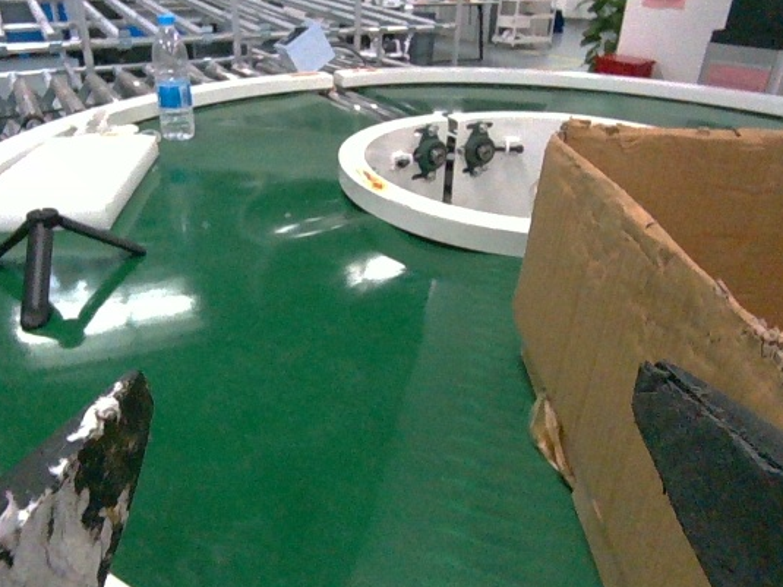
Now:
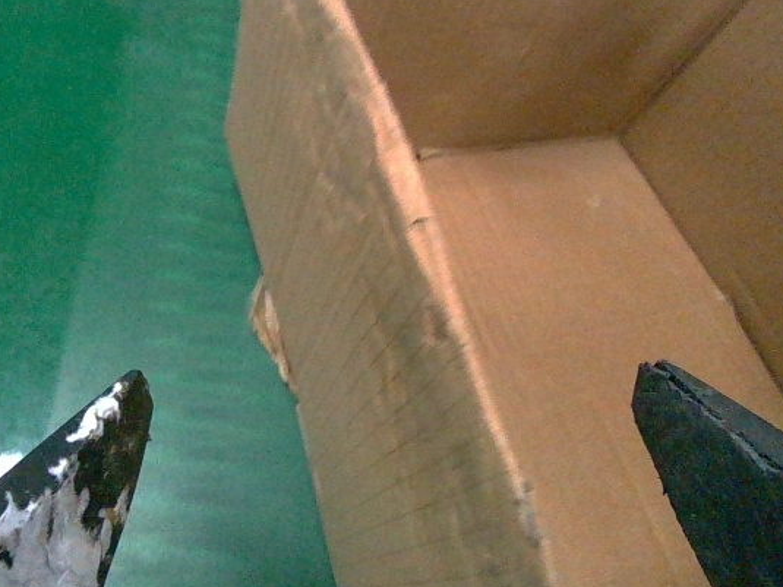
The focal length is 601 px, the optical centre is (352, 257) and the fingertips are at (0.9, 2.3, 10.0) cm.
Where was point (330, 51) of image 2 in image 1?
[593, 191]
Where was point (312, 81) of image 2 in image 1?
[582, 215]
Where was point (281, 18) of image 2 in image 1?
[562, 196]
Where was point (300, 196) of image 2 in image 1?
[576, 287]
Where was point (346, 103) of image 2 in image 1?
[604, 207]
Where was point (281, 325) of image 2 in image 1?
[558, 414]
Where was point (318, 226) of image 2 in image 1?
[589, 293]
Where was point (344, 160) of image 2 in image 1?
[605, 237]
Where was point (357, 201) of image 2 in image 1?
[614, 247]
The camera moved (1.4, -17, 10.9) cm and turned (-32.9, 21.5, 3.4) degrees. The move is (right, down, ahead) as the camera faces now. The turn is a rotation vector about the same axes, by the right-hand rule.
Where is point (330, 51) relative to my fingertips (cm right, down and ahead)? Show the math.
In image 1: (593, 191)
Lens distortion: small
Corrected for the turn = (593, 191) rotated by (32.9, -21.5, -3.4) degrees = (363, -222)
Shift in y = -222 - 51 = -273 px
Pixels from centre = -222 - 257 = -479 px
Depth = (focal length · move down - pixels from centre · move ahead) / shift = (601 · (-17) - (-479) · 10.9) / (-273) = (-10217 - (-5221.1)) / (-273) = -4995.9 / (-273) = 18.3 cm
Right of the camera = (x - centre x) · depth / focal length = (330 - 352) · 18.3 / 601 = -0.7 cm
Down from the camera = (y - centre y) · depth / focal length = (51 - 257) · 18.3 / 601 = -6.3 cm
Offset = (right, down, depth) - fingertips = (-0.7, -6.3, 18.3) - (0.9, 2.3, 10.0) = (-1.6, -8.6, 8.3) cm
Between the fingers? no
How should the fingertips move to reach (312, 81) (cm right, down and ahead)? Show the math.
In image 1: (582, 215)
Lens distortion: small
Corrected for the turn = (582, 215) rotated by (32.9, -21.5, -3.4) degrees = (350, -188)
Shift in y = -188 - 81 = -269 px
Pixels from centre = -188 - 257 = -445 px
Depth = (focal length · move down - pixels from centre · move ahead) / shift = (601 · (-17) - (-445) · 10.9) / (-269) = (-10217 - (-4850.5)) / (-269) = -5366.5 / (-269) = 19.9 cm
Right of the camera = (x - centre x) · depth / focal length = (312 - 352) · 19.9 / 601 = -1.3 cm
Down from the camera = (y - centre y) · depth / focal length = (81 - 257) · 19.9 / 601 = -5.8 cm
Offset = (right, down, depth) - fingertips = (-1.3, -5.8, 19.9) - (0.9, 2.3, 10.0) = (-2.2, -8.1, 9.9) cm
Between the fingers? no
